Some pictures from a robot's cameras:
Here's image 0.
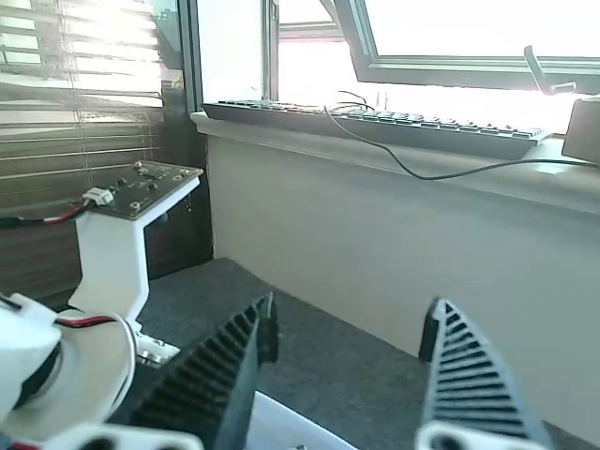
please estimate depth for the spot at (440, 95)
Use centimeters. It's roughly 84.7 cm from the lens.
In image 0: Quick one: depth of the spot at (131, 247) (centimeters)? Its depth is about 15.2 cm.
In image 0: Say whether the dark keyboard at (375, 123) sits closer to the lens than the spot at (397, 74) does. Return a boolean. true
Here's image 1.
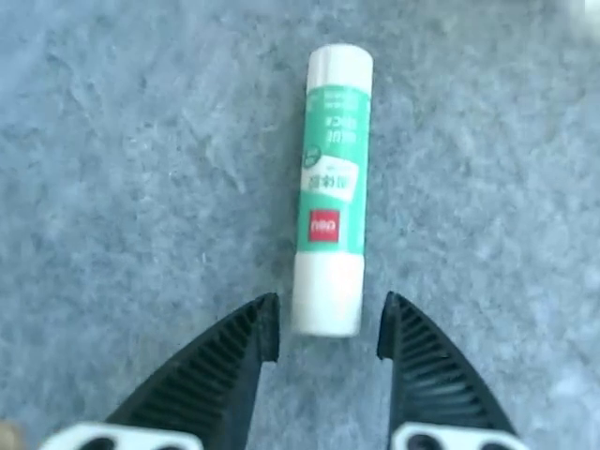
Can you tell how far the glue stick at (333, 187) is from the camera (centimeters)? I'd estimate 11.4 cm.
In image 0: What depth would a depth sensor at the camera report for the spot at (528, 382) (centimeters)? The camera is 44.5 cm from the spot at (528, 382).
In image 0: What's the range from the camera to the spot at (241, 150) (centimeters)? 65.0 cm.
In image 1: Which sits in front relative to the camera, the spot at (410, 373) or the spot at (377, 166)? That's the spot at (410, 373).
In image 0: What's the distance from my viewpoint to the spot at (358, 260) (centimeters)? It's 55.5 cm away.
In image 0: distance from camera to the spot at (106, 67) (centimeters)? It's roughly 63.1 cm from the lens.
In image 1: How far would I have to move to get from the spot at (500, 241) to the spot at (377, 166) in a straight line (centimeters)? Close to 4.4 cm.
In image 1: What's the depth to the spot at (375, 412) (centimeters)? I'd say 12.5 cm.
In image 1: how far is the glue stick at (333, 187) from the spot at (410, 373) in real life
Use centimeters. I'd say 5.0 cm.
